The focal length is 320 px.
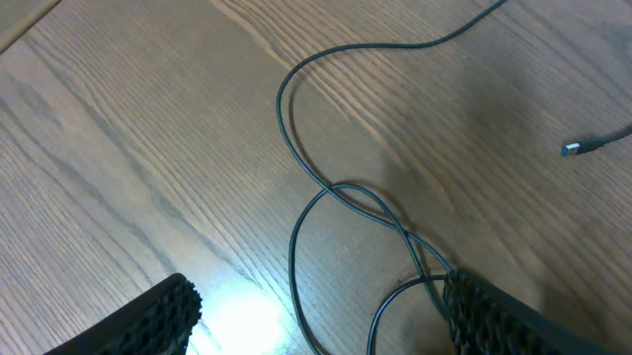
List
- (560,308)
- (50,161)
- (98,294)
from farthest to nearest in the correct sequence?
(50,161)
(98,294)
(560,308)

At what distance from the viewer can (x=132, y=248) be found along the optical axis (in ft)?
1.08

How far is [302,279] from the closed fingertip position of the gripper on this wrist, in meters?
0.22

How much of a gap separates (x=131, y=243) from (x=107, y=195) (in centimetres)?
6.0

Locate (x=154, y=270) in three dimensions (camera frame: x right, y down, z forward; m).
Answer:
(-0.165, 0.094, 0.322)

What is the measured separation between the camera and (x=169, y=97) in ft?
1.17

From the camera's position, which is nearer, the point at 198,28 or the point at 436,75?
the point at 436,75

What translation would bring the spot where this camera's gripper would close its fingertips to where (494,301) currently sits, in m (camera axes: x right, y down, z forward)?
(0.042, -0.005, -0.021)

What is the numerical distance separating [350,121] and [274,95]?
8.7 centimetres

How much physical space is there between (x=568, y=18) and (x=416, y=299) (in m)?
0.33

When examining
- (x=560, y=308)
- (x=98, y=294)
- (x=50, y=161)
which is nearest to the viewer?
(x=560, y=308)

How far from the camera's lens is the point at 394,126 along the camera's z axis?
32.7 cm

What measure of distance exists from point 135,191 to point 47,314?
149mm

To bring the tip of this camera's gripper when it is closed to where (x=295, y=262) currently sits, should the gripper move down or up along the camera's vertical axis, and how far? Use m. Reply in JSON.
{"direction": "down", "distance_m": 0.048}

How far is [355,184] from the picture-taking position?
1.044 feet

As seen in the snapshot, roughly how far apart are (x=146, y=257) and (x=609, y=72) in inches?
19.82

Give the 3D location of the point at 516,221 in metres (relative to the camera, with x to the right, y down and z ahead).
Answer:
(0.187, 0.041, 0.299)

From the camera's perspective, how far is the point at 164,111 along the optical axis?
354 mm

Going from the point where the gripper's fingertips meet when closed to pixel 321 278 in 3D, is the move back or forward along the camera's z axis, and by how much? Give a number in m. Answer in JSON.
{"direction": "forward", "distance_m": 0.210}

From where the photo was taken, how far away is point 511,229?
0.30 m

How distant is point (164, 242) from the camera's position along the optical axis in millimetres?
326

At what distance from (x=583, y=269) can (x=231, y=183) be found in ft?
1.12

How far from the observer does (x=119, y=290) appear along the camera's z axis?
321 millimetres

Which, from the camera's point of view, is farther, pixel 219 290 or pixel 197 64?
pixel 197 64

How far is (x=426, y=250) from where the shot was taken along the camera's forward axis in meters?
0.30

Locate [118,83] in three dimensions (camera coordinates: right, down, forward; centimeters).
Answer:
(-23.0, -10.9, 36.6)

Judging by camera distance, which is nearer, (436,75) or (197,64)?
(436,75)
